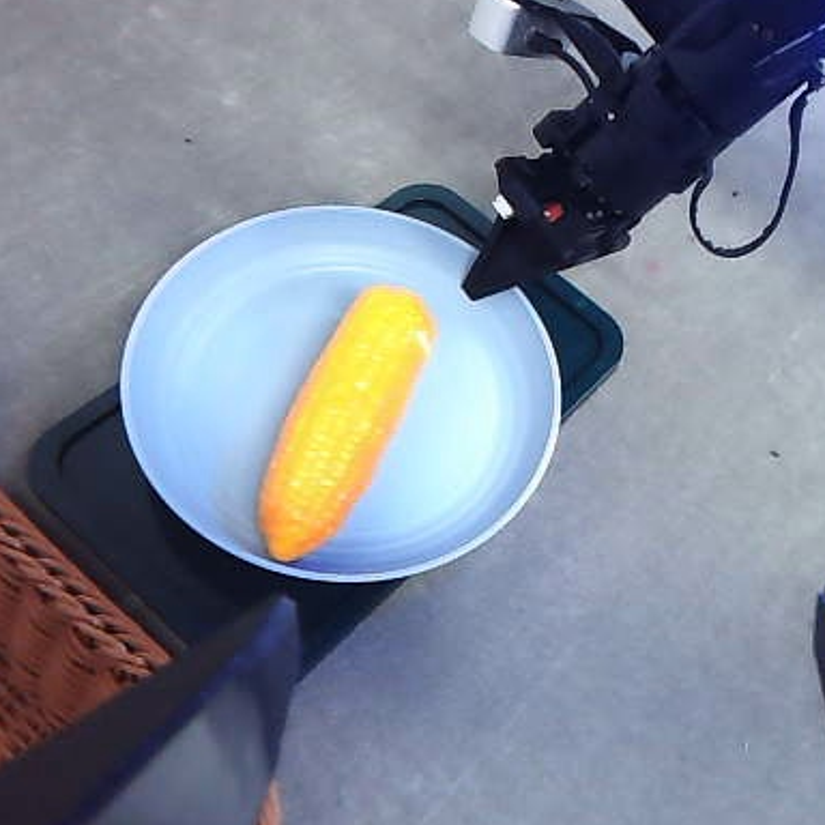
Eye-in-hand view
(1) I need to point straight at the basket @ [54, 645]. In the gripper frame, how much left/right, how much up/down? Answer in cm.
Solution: Left by 19.0 cm and down by 15.0 cm.
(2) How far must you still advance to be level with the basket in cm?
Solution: 20.5 cm.
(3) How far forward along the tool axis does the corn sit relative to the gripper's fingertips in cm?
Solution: 30.3 cm.
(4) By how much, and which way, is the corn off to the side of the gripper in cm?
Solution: Left by 9.5 cm.
